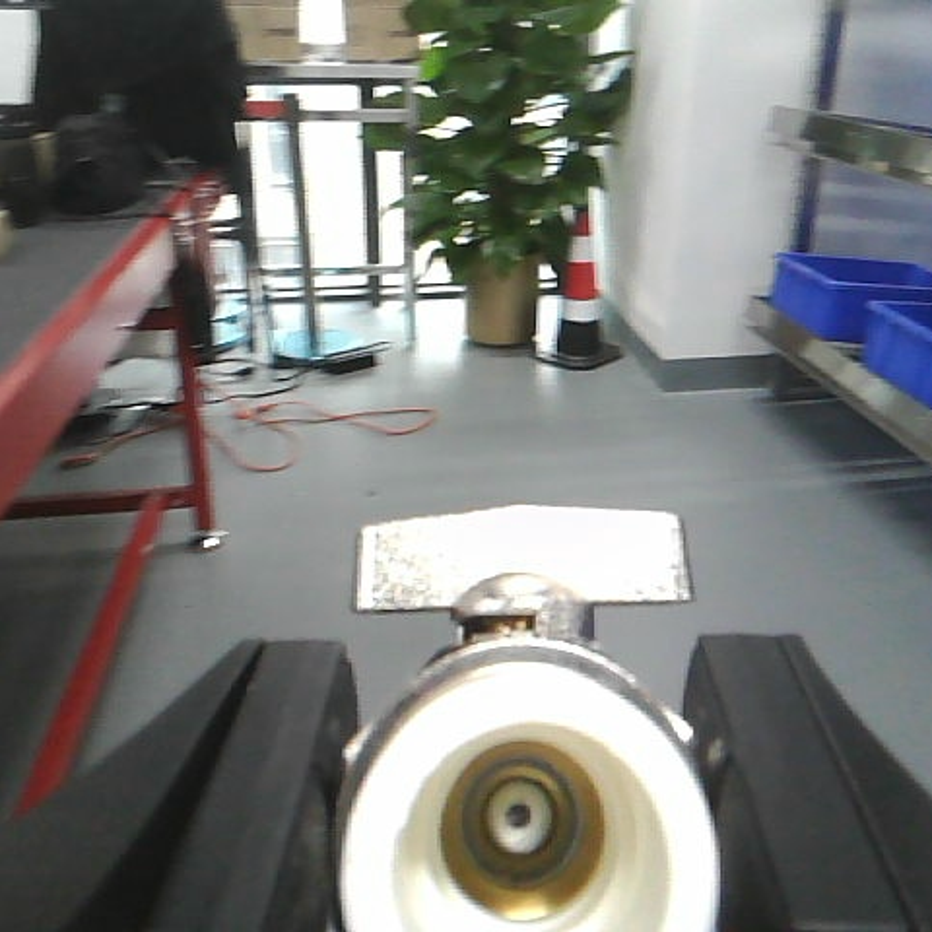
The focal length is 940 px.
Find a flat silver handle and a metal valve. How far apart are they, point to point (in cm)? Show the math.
Flat silver handle: pixel (521, 558), depth ~ 26.0 cm
Metal valve: pixel (527, 824), depth ~ 10.6 cm
Difference across the image ~ 0.8 cm
Depth difference = 26.0 - 10.6 = 15.4 cm
Straight-line distance = sqrt(difference across the image**2 + depth difference**2) = sqrt(0.8**2 + 15.4**2) = 15.4 cm
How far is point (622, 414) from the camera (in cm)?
295.6
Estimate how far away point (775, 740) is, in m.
0.091
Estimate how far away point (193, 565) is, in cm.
212.9
